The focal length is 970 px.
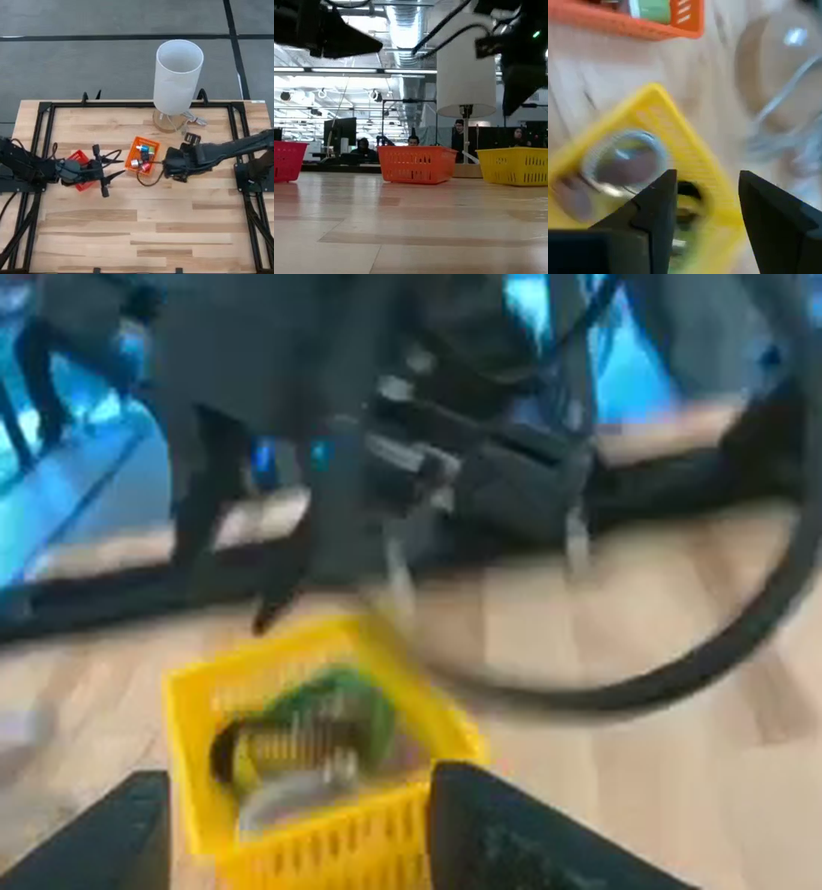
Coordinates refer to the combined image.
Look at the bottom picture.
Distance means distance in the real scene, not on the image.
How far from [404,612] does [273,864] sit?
255 mm

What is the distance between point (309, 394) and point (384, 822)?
0.175 metres

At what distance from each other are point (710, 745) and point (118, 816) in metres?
0.374

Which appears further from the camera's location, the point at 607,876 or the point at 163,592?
the point at 163,592

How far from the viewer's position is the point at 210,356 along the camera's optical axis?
0.816ft

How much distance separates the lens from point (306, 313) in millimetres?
250

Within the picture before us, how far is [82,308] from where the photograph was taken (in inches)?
11.84

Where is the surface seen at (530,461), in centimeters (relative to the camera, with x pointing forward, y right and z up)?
(29.4, 3.3, 3.5)

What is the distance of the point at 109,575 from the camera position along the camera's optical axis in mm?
737

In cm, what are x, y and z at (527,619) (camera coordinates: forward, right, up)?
(55.1, 6.1, -2.1)

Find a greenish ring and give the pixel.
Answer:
[371,715]

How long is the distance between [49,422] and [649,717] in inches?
183.76

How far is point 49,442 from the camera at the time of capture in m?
4.642

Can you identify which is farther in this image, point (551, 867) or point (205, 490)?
point (205, 490)

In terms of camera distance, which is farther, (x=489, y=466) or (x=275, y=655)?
(x=275, y=655)

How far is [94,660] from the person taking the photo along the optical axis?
0.631m

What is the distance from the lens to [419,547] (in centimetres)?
62.4

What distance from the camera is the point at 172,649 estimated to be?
0.624 meters
